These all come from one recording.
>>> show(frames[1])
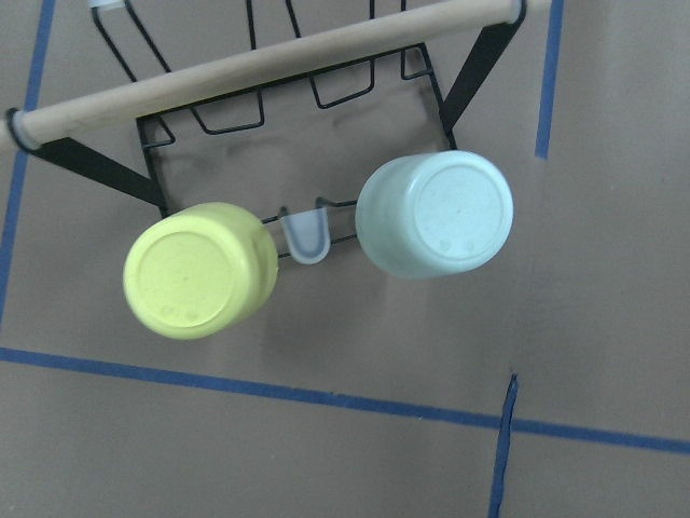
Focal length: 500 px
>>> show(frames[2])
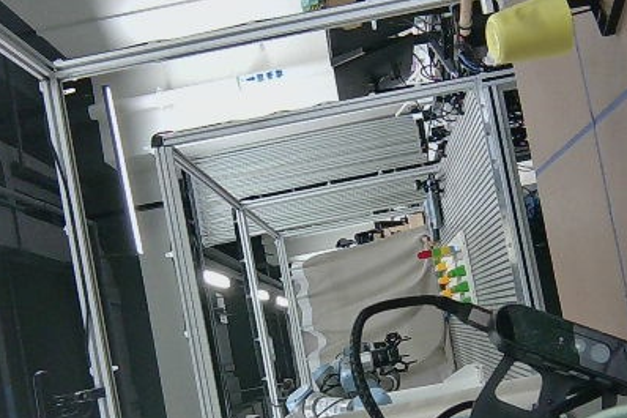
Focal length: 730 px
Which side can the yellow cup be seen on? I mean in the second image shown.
right
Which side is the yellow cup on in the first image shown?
left
